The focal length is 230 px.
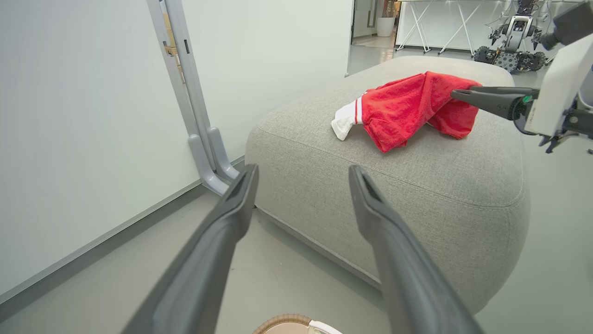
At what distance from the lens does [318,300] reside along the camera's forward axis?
19.91 inches

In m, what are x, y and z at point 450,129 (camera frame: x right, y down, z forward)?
(0.259, -0.052, 0.379)

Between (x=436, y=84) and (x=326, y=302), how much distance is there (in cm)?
48.5

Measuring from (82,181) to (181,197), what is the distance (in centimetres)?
31.9

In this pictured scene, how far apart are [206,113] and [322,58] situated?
2.225 ft

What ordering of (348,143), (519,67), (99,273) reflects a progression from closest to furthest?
(348,143) < (99,273) < (519,67)

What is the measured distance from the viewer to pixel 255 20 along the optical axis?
74.9 centimetres

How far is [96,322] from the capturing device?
0.468 metres

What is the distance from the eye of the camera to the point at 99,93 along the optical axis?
0.488m

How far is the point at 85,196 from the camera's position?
52.1 cm

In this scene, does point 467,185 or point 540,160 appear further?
point 540,160

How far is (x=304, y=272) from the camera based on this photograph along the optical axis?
1.849ft

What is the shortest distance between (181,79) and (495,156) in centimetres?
73.1

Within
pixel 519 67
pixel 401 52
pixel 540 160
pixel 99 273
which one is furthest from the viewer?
pixel 401 52

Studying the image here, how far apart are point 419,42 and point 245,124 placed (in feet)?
11.339

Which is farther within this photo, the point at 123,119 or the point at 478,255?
the point at 123,119

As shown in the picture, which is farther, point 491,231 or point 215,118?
point 215,118

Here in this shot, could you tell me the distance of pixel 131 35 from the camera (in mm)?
502

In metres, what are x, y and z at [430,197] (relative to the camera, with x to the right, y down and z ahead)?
(0.191, 0.054, 0.324)

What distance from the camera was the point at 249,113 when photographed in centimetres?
85.5

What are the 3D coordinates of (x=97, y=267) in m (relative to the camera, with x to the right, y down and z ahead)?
(-0.536, 0.289, 0.580)

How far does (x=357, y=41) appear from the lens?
4.236 metres

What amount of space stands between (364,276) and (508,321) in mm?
326
